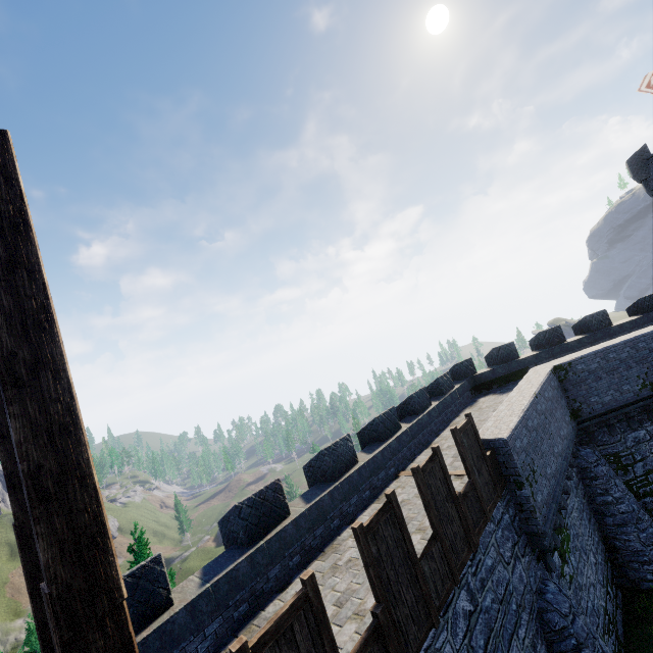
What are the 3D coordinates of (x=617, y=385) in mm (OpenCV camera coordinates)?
(13013, 2621, 14586)

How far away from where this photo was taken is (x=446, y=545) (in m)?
6.14

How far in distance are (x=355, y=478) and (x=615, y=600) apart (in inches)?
456

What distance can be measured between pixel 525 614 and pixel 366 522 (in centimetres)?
589

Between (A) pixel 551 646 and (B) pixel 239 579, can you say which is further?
(A) pixel 551 646

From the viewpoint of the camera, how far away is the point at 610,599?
1180cm

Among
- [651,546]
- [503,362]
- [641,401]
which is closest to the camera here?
[651,546]

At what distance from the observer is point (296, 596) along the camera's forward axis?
12.9 feet

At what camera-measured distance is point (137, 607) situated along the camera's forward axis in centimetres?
580

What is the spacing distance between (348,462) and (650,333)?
50.4 ft

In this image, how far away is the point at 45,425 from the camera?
1.99m

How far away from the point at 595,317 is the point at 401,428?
15198 millimetres

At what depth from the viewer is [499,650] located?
6418mm

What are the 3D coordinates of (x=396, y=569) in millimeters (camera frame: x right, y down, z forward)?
(1105, 3846, 5160)

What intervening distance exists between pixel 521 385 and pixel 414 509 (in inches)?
298

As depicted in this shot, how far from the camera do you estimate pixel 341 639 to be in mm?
5465

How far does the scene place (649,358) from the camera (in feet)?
48.4

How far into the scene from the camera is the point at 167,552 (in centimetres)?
7962

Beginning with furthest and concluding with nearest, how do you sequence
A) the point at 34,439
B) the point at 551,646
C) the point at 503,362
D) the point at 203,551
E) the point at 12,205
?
the point at 203,551 → the point at 503,362 → the point at 551,646 → the point at 12,205 → the point at 34,439

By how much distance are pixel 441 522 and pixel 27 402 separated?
6.80m

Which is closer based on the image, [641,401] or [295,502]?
[295,502]

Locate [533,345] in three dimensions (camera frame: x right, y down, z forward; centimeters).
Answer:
(1274, 116, 2012)

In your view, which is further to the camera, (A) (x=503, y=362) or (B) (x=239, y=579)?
(A) (x=503, y=362)
